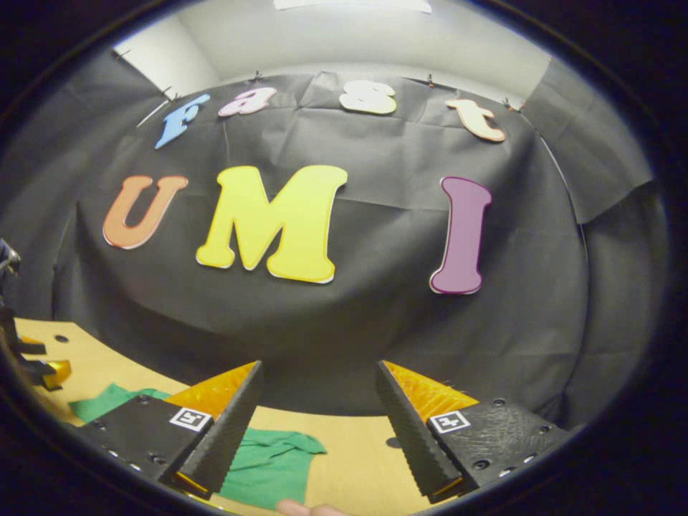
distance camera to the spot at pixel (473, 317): 45.5 cm.
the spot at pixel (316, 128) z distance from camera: 58.5 cm.
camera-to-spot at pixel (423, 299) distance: 46.6 cm.
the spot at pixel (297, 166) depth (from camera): 54.1 cm.
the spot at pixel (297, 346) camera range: 44.5 cm.
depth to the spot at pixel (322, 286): 46.7 cm.
